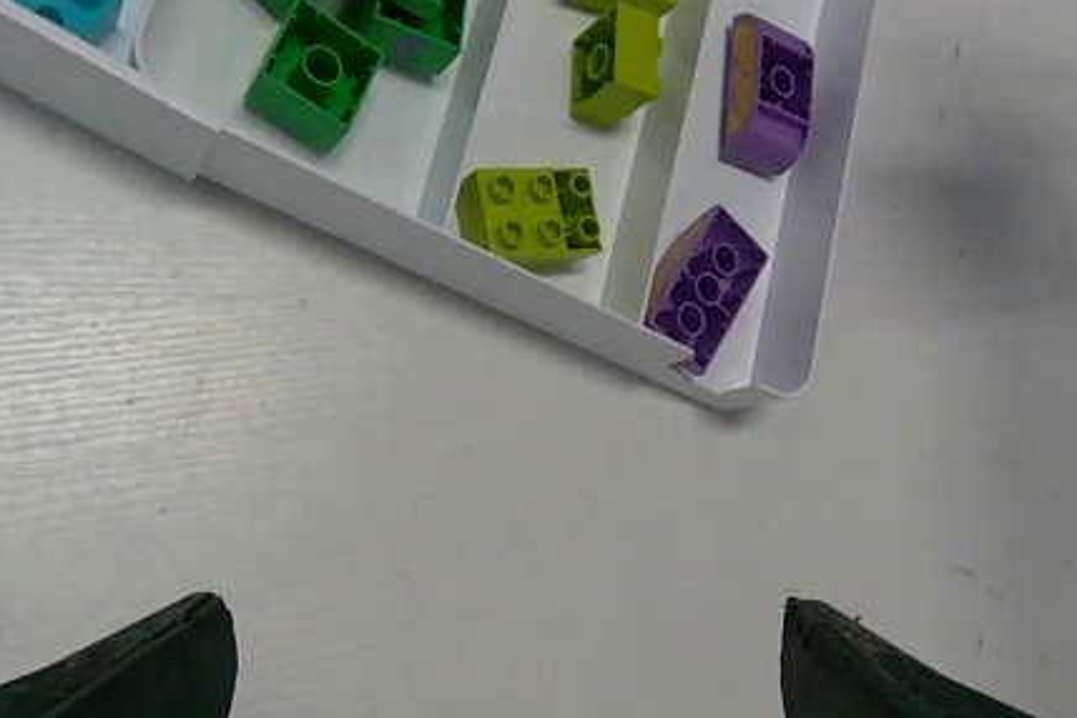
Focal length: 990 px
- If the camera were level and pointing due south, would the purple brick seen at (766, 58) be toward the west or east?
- West.
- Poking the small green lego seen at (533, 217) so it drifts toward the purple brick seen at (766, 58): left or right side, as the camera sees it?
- Left.
